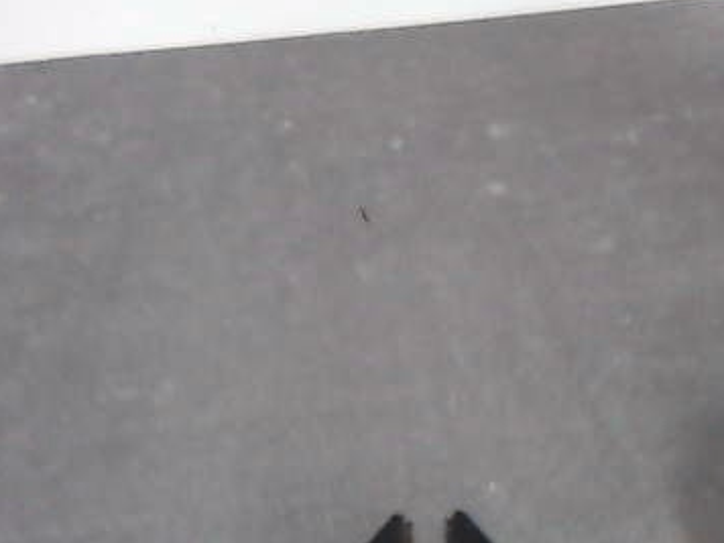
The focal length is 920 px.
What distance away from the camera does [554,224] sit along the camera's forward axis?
48.0cm

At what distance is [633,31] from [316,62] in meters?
0.239

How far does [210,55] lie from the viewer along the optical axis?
0.712 metres

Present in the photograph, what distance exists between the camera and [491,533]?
31.6 centimetres

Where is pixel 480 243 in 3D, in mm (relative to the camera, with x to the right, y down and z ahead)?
(61, -15, 471)

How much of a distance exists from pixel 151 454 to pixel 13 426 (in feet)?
0.210

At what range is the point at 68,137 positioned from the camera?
61.4 centimetres

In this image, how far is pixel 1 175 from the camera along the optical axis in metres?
0.574

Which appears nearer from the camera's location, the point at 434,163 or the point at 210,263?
the point at 210,263

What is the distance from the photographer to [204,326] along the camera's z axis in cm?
43.2

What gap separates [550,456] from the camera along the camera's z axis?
1.128 feet

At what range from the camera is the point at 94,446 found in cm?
37.2

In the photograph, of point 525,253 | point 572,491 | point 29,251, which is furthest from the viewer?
point 29,251

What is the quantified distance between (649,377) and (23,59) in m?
0.551

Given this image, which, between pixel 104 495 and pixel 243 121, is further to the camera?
pixel 243 121

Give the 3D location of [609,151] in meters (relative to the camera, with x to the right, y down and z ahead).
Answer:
(0.146, -0.071, 0.542)

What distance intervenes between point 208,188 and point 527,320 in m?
0.218

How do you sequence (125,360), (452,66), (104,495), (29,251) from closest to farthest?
(104,495) < (125,360) < (29,251) < (452,66)

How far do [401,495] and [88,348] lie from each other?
0.559 feet

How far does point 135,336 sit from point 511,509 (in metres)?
0.197

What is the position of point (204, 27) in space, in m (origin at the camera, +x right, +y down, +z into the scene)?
(-0.118, -0.184, 0.722)

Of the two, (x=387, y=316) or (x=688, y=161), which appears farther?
(x=688, y=161)

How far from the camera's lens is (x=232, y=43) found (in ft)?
2.392
